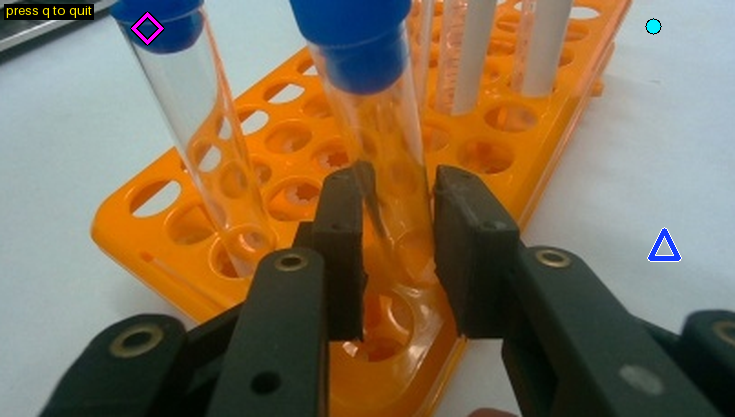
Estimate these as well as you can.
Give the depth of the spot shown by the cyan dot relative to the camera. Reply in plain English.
As far as I can tell, the spot shown by the cyan dot is 25.8 centimeters from the camera.
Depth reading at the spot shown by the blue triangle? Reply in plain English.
The estimated depth of the spot shown by the blue triangle from the camera is 15.6 centimeters.
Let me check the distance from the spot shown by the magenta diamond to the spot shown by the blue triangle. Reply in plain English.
The 3D distance between the spot shown by the magenta diamond and the spot shown by the blue triangle comes to 18.5 centimeters.
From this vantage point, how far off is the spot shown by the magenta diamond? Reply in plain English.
The spot shown by the magenta diamond has a depth from the camera of 6.3 centimeters.
